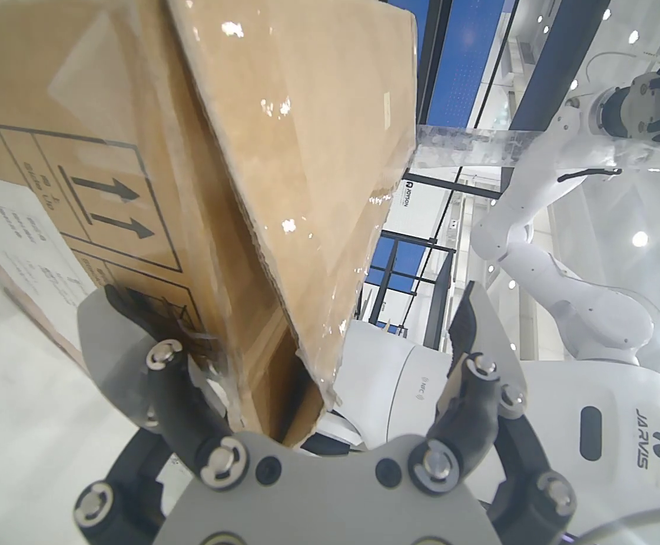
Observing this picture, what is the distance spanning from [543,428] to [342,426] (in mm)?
315

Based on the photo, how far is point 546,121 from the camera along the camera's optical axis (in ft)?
2.299

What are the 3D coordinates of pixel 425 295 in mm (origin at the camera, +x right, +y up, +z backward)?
(1325, -317, -3887)

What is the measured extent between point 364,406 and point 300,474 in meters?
0.472

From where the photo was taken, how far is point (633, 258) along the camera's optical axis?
340.5 cm

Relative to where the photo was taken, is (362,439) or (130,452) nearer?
(130,452)

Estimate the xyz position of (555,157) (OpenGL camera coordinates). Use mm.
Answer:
(355, 181, -425)

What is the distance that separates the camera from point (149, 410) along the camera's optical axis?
0.077 meters

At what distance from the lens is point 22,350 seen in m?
0.162

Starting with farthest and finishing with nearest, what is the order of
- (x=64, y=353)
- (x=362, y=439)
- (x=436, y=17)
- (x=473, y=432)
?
(x=436, y=17), (x=362, y=439), (x=64, y=353), (x=473, y=432)

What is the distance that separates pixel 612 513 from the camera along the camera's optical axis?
0.284m

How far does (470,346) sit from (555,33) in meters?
1.090

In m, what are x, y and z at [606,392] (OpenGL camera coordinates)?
(0.377, -0.163, -0.358)

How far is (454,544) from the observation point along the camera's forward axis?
0.046m

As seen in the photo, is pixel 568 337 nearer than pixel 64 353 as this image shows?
No

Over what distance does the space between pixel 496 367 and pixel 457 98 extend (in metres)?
3.206

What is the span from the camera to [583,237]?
3925 millimetres

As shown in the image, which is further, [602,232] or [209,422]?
[602,232]

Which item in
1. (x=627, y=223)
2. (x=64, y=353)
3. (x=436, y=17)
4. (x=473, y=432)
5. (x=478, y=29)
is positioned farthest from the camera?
(x=627, y=223)

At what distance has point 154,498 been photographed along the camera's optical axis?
7.0 centimetres

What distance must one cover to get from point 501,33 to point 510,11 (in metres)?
0.162

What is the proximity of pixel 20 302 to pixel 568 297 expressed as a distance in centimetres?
74.3

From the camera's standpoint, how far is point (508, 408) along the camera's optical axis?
0.077 meters
